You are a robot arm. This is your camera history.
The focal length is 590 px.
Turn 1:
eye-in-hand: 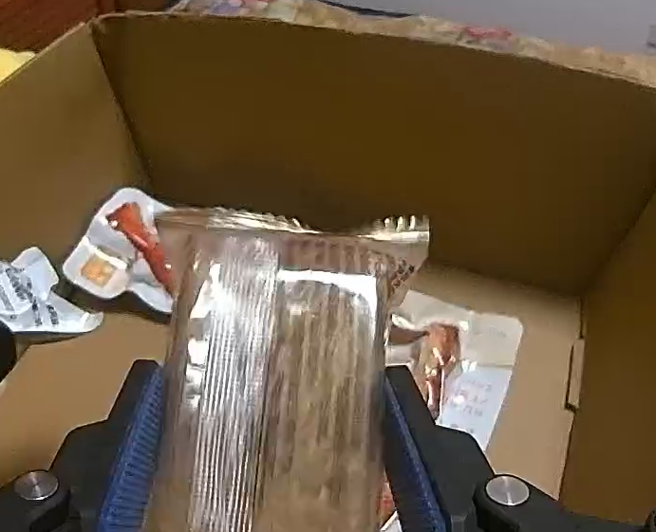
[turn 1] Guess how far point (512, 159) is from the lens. 24.9 cm
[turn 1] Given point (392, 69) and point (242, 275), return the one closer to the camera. Point (242, 275)
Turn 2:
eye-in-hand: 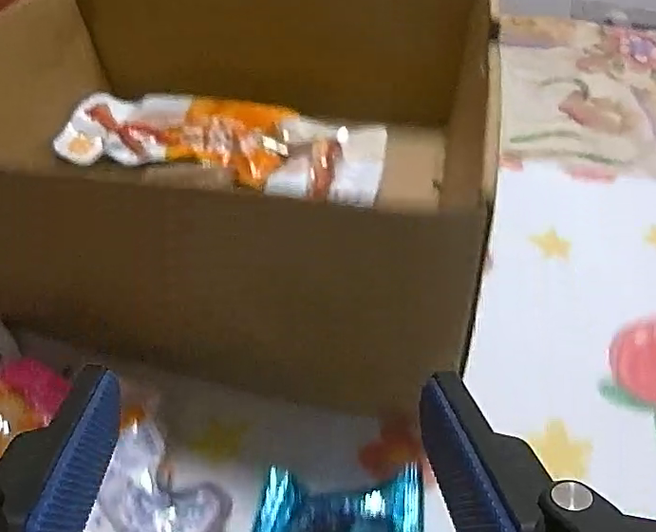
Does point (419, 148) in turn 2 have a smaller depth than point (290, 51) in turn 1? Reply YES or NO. NO
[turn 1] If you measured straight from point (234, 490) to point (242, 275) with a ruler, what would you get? 4.4 cm
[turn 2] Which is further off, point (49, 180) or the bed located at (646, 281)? The bed located at (646, 281)
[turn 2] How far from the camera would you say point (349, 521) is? 19.4 cm
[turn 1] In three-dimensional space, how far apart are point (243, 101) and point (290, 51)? 4.1 cm
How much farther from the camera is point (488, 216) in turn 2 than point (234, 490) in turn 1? 5.3 cm
